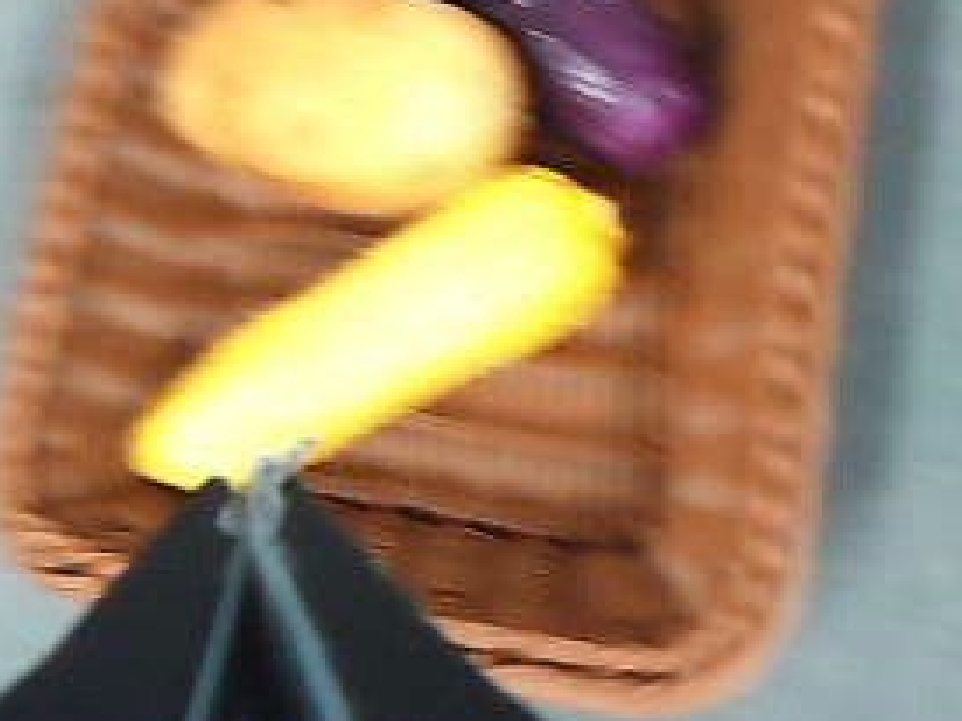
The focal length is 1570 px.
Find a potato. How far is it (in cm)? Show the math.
Pixel: (369, 103)
Opposite edges: (167, 55), (519, 134)
Size in pixels = sqrt((519 - 167)^2 + (134 - 55)^2) = 361 px
Physical size: about 9.1 cm
Distance = focal length * physical size / size in pixels = 1570 * 9.1 / 361 = 39.6 cm
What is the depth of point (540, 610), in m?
0.358
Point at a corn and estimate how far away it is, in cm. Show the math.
Pixel: (508, 264)
Opposite edges: (130, 455), (612, 214)
Size in pixels = sqrt((612 - 130)^2 + (455 - 214)^2) = 539 px
Physical size: about 13.5 cm
Distance = focal length * physical size / size in pixels = 1570 * 13.5 / 539 = 39.3 cm
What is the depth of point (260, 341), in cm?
39.1
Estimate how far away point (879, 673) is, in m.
0.386
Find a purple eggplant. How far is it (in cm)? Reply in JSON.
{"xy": [617, 89], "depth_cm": 38.6}
